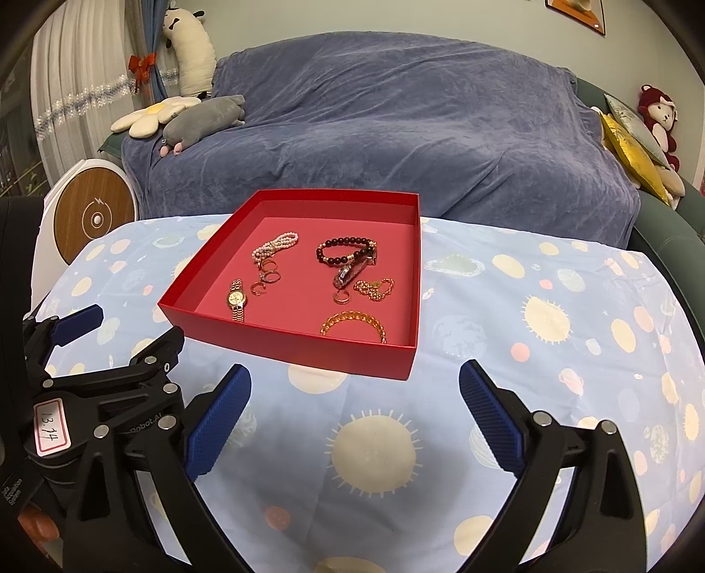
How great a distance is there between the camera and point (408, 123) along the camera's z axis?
0.88 metres

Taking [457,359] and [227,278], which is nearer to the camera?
[457,359]

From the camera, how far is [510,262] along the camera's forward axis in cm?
31.6

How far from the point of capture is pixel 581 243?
34.4 centimetres

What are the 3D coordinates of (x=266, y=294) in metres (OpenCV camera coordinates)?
(-0.095, 0.009, 0.289)

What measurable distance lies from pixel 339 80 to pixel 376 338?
3.910ft

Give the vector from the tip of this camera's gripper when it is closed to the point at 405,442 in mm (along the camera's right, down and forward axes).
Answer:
(37, 78, 43)

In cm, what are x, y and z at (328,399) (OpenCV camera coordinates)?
(-1.9, 9.0, 20.1)

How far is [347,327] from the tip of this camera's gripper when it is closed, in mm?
123

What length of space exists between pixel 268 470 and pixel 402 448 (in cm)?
9.9

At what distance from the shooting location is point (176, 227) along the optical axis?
420mm

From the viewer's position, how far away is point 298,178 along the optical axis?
820 mm

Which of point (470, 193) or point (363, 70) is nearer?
point (470, 193)

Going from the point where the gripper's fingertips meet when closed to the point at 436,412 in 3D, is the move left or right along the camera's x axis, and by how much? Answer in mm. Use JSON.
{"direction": "right", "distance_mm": 64}

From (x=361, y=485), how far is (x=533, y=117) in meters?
1.38

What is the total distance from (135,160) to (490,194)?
1455 millimetres

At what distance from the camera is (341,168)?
2.563 feet

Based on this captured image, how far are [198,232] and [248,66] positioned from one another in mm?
1374

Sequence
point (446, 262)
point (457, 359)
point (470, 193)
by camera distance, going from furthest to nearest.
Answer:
point (470, 193)
point (446, 262)
point (457, 359)

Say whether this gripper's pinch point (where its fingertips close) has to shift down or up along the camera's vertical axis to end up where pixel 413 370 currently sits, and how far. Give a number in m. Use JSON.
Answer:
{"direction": "down", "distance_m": 0.035}

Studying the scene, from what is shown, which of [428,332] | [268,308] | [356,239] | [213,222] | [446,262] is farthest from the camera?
[213,222]

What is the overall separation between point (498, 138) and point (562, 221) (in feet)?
1.24

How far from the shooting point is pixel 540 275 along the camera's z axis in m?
0.29

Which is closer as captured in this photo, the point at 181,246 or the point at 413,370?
the point at 413,370

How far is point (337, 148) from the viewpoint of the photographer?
0.77 metres

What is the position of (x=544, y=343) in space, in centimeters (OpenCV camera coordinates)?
(19.4, 5.8, 22.1)

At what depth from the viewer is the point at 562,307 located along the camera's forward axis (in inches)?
9.92
